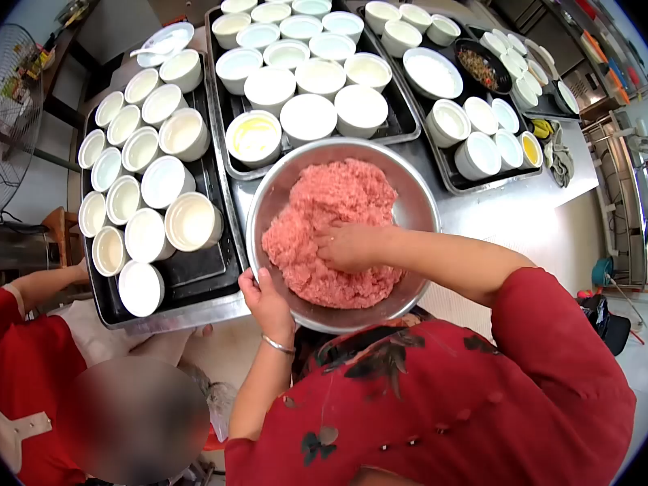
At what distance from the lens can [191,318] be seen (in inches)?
16.82

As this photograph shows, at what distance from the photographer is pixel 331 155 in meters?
0.44

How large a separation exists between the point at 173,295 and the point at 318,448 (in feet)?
1.36

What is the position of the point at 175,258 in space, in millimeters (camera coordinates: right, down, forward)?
(-294, 32, 434)

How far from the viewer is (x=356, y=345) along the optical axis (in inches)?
12.58

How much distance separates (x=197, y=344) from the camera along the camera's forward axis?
1278 millimetres

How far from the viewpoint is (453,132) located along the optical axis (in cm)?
43.1

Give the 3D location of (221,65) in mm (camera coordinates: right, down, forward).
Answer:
(-205, -362, 383)

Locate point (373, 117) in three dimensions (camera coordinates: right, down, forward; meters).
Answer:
(0.090, -0.224, 0.402)

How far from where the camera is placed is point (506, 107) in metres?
0.45

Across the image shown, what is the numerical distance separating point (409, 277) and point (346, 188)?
0.19m

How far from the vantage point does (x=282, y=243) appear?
1.292ft

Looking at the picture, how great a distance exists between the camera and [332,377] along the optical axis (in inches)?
9.25

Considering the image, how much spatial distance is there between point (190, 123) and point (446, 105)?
518 millimetres

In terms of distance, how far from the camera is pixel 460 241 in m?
0.26

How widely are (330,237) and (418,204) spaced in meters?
0.18

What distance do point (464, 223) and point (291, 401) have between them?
0.50 m
